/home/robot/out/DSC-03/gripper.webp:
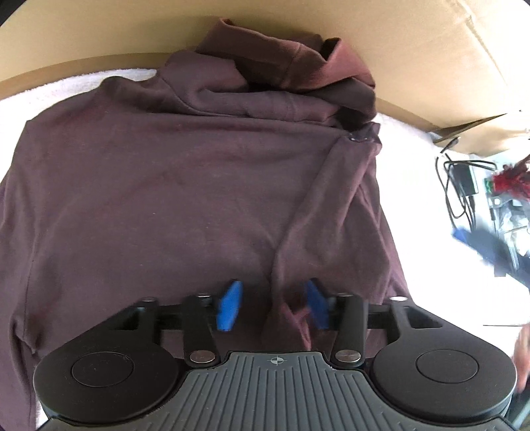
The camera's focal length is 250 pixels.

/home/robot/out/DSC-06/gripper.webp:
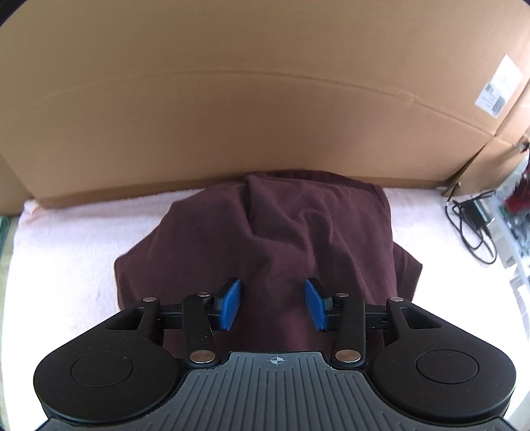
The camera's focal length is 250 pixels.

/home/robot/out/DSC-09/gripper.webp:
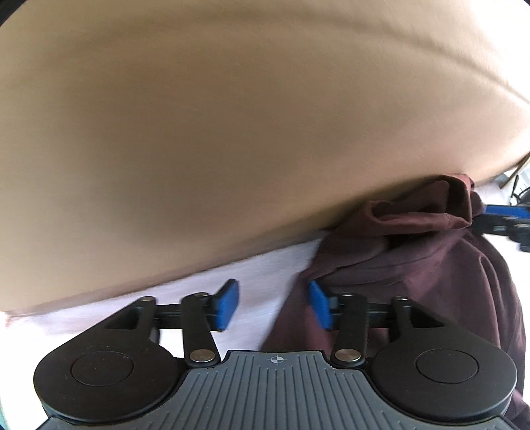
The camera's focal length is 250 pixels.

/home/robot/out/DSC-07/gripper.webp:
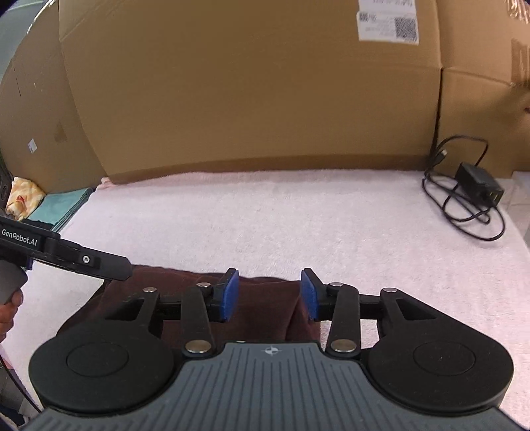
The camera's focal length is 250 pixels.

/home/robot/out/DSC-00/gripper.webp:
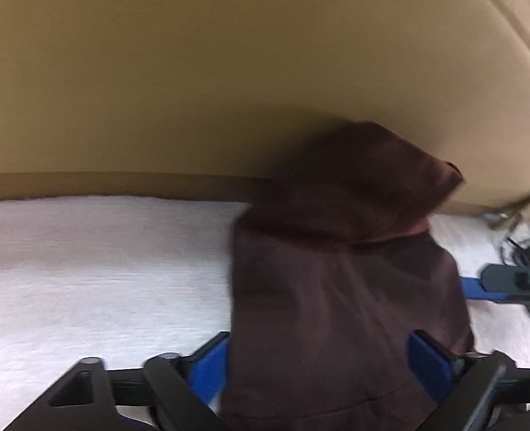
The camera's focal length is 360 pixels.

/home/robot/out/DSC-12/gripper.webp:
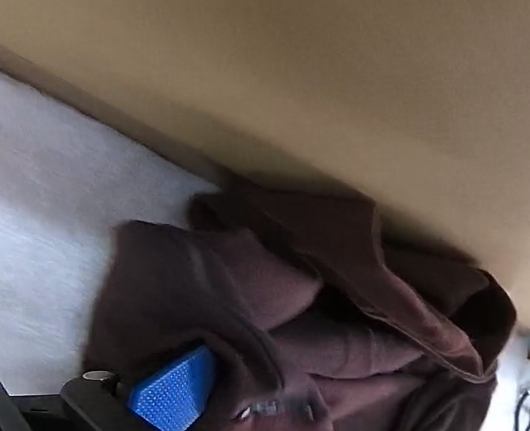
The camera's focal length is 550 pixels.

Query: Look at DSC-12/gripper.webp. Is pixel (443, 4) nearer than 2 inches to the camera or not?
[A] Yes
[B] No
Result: B
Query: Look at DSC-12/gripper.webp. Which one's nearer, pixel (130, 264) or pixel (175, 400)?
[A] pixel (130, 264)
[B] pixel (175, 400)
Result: B
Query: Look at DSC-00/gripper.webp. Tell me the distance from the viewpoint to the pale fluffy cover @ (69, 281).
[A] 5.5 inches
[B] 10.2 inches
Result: A
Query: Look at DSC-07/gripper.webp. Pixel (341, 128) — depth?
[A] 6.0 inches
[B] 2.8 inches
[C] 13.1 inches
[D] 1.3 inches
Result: C
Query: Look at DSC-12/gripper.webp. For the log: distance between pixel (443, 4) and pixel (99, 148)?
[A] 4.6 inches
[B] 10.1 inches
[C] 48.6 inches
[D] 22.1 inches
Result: A
